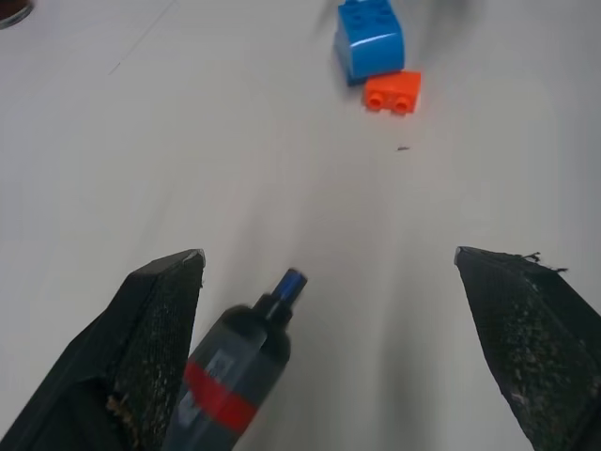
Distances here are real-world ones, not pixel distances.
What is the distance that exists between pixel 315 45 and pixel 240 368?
0.23m

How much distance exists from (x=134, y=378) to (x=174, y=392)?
0.063 feet

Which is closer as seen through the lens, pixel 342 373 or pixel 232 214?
pixel 342 373

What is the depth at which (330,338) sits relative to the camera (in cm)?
16.4

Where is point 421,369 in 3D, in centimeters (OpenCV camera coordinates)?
(5.0, 5.9, 15.2)

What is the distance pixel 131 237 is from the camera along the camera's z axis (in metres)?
0.20

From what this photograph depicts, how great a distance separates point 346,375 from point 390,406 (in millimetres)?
21

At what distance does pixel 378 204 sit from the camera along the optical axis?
196mm

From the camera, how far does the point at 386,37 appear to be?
0.21 m

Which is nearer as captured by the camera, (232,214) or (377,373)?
(377,373)

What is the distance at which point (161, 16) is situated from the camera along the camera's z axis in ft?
1.03

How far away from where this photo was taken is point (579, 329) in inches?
2.42

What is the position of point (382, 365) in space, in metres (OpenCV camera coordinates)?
(0.035, 0.059, 0.156)

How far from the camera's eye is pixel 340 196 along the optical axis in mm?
201

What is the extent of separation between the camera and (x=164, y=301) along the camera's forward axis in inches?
2.95

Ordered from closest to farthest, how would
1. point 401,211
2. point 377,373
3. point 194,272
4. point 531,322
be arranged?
1. point 531,322
2. point 194,272
3. point 377,373
4. point 401,211

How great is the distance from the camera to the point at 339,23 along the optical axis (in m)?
0.23

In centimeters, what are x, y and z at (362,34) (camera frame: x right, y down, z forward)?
(3.6, -11.1, 21.2)

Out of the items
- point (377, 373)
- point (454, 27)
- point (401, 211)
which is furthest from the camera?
point (454, 27)

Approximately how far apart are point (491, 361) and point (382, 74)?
0.618 ft

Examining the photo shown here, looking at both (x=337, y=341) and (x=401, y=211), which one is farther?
(x=401, y=211)

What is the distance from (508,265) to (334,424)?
0.335 ft

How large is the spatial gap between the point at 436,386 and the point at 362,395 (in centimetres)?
3.0
